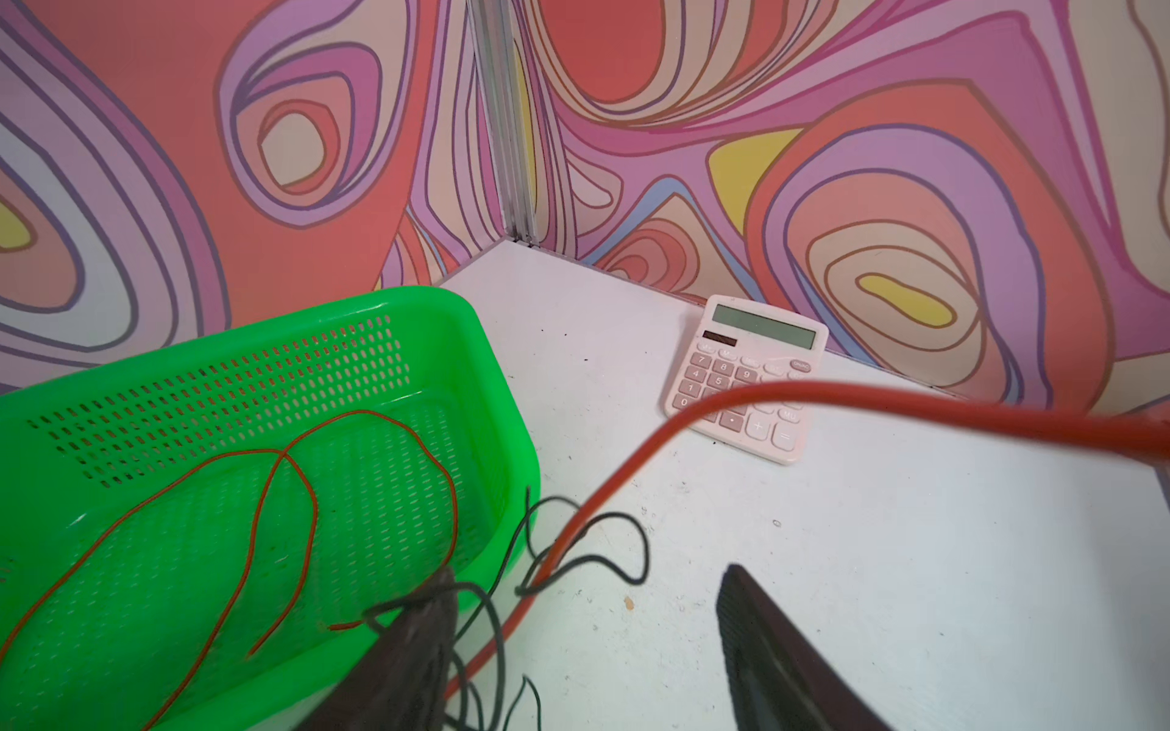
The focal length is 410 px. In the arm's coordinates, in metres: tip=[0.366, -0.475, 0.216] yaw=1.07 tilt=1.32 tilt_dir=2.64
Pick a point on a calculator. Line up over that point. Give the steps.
Calculator: at (757, 343)
Spot straight below the gripper: below the image
Offset right in the image ~ 0.170 m
Offset up in the image ~ 0.275 m
Image right, in the arm's axes = (cos(yaw), sin(yaw)) = (cos(1.07), sin(1.07)) = (0.480, 0.877)
Image up, in the arm's axes = (-sin(yaw), cos(yaw)) = (-0.877, 0.480)
Move = offset right * image right + offset up * image up = 0.170 * (0.480, 0.877) + 0.275 * (-0.877, 0.480) = (-0.160, 0.281) m
New position = tip + move = (0.366, -0.475) + (-0.160, 0.281) = (0.206, -0.194) m
Length of the move = sqrt((-0.160)**2 + 0.281**2) = 0.323 m
Lined up before the move (within 0.02 m)? 0.323 >= 0.02, so no
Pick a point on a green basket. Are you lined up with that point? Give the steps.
Green basket: at (103, 435)
Spot straight below the gripper: below the image
Offset right in the image ~ -0.366 m
Offset up in the image ~ 0.165 m
Image right, in the arm's axes = (cos(yaw), sin(yaw)) = (cos(1.07), sin(1.07)) = (0.480, 0.877)
Image up, in the arm's axes = (-sin(yaw), cos(yaw)) = (-0.877, 0.480)
Move = offset right * image right + offset up * image up = -0.366 * (0.480, 0.877) + 0.165 * (-0.877, 0.480) = (-0.320, -0.242) m
New position = tip + move = (0.366, -0.475) + (-0.320, -0.242) = (0.046, -0.717) m
Length of the move = sqrt((-0.320)**2 + (-0.242)**2) = 0.401 m
Lined up (within 0.02 m)? 0.401 >= 0.02, so no
